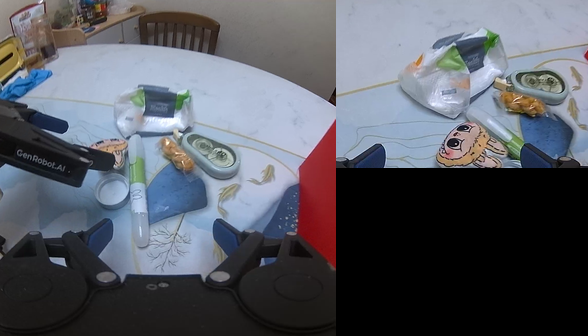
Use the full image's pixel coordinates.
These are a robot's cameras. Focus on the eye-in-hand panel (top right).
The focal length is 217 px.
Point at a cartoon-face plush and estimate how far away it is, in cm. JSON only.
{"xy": [470, 151], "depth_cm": 16.9}
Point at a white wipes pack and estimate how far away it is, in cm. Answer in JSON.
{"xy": [455, 72], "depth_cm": 21.0}
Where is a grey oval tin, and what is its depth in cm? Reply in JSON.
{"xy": [541, 82], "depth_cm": 24.7}
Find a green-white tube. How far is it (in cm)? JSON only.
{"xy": [496, 130], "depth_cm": 19.7}
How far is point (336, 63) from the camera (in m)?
0.250
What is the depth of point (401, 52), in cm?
27.2
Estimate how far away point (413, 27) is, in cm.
30.9
